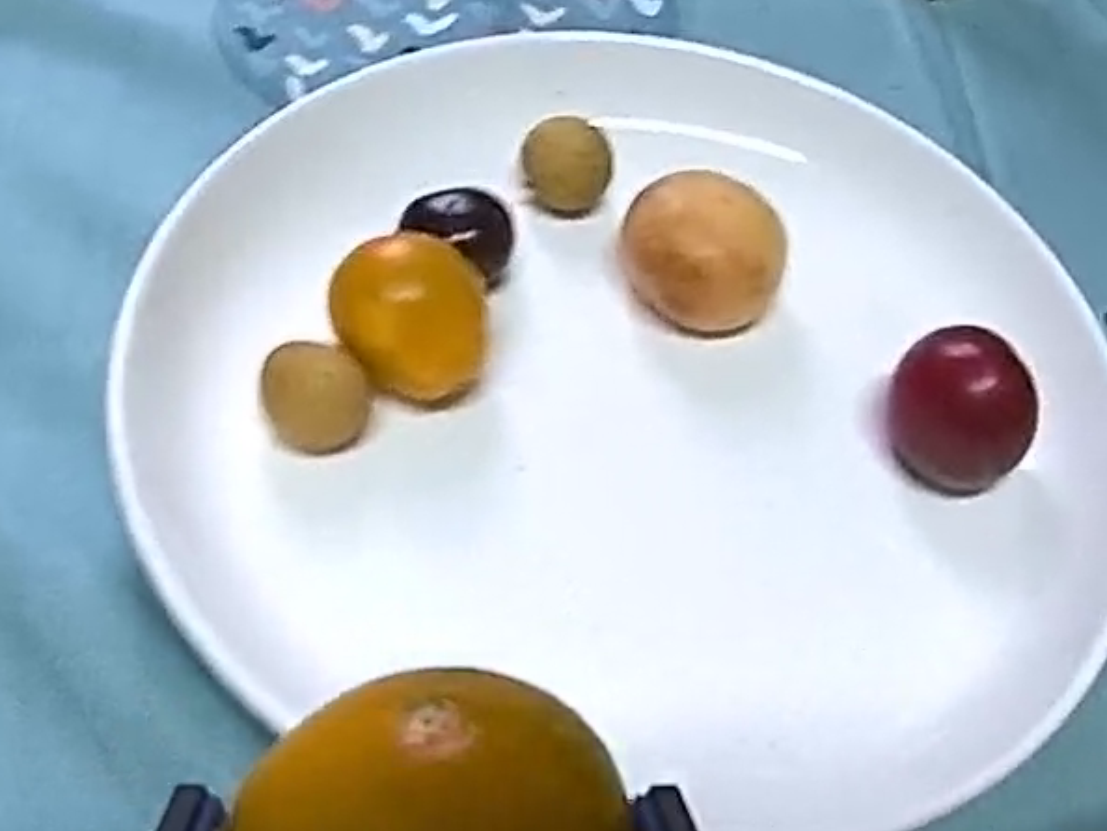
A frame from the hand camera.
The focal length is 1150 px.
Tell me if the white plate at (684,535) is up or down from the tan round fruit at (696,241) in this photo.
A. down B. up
A.
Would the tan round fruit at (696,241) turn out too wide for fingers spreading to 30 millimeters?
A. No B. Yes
B.
